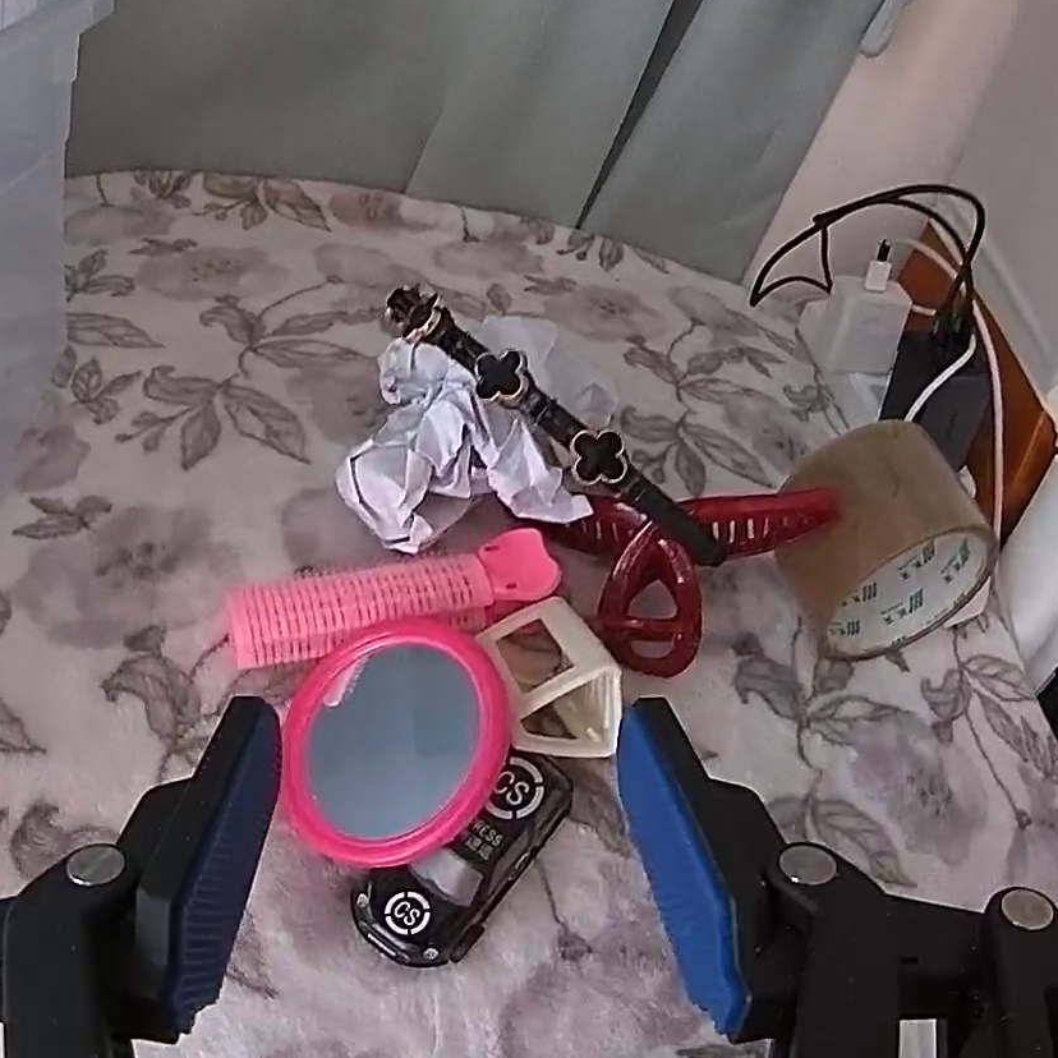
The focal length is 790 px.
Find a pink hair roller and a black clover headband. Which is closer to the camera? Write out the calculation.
Pink hair roller: pixel (385, 613), depth ~ 23.2 cm
Black clover headband: pixel (537, 401), depth ~ 21.1 cm
Depths: 21.1 < 23.2
Closer to the camera: black clover headband
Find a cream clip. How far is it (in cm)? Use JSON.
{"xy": [557, 679], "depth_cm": 20.4}
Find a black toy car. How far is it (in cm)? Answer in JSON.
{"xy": [460, 863], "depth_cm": 18.4}
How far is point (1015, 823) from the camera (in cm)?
23.9
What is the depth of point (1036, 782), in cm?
25.5
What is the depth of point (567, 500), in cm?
24.9
